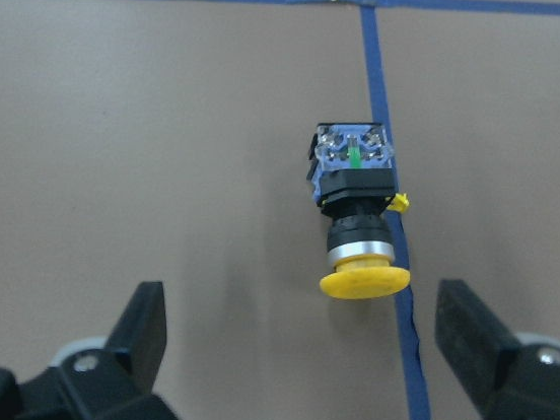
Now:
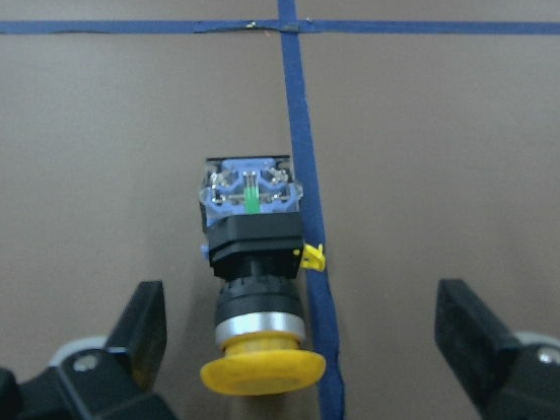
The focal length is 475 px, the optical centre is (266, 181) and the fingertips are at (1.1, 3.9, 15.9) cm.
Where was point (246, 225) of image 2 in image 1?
[352, 177]
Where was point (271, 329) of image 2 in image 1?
[372, 252]
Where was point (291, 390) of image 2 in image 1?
[385, 294]
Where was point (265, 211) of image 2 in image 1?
[365, 167]
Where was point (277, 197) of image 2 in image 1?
[373, 155]
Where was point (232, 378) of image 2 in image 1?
[344, 286]
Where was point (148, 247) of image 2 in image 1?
[264, 188]
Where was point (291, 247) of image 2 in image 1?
[386, 194]
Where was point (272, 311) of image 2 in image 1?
[373, 240]
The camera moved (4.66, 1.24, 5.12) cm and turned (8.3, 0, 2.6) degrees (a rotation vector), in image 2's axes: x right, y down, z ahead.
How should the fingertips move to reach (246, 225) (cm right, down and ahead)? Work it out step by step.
In image 1: (352, 177)
Lens distortion: small
With the camera's turn undone = (352, 177) rotated by (-8.3, 0, -2.6) degrees = (354, 242)
Shift in x = 354 - 246 = 108 px
Pixels from centre = 354 - 266 = 88 px
Depth = (focal length × move right - pixels from centre × move ahead) / shift = (475 × 4.66 - 88 × 5.12) / 108 = (2213.5 - 450.56) / 108 = 1762.94 / 108 = 16.3 cm
Right of the camera = (x - centre x) × depth / focal length = (246 - 266) × 16.3 / 475 = -0.7 cm
Down from the camera = (y - centre y) × depth / focal length = (225 - 181) × 16.3 / 475 = 1.5 cm
Offset = (right, down, depth) - fingertips = (-0.7, 1.5, 16.3) - (1.1, 3.9, 15.9) = (-1.8, -2.4, 0.4) cm
Between the fingers? no
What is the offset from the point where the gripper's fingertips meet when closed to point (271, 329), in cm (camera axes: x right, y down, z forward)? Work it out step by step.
In image 1: (372, 252)
Lens distortion: small
With the camera's turn undone = (372, 252) rotated by (-8.3, 0, -2.6) degrees = (380, 319)
Shift in x = 380 - 271 = 109 px
Pixels from centre = 380 - 266 = 114 px
Depth = (focal length × move right - pixels from centre × move ahead) / shift = (475 × 4.66 - 114 × 5.12) / 109 = (2213.5 - 583.68) / 109 = 1629.82 / 109 = 15.0 cm
Right of the camera = (x - centre x) × depth / focal length = (271 - 266) × 15.0 / 475 = 0.2 cm
Down from the camera = (y - centre y) × depth / focal length = (329 - 181) × 15.0 / 475 = 4.7 cm
Offset = (right, down, depth) - fingertips = (0.2, 4.7, 15.0) - (1.1, 3.9, 15.9) = (-0.9, 0.8, -0.9) cm
Between the fingers? yes
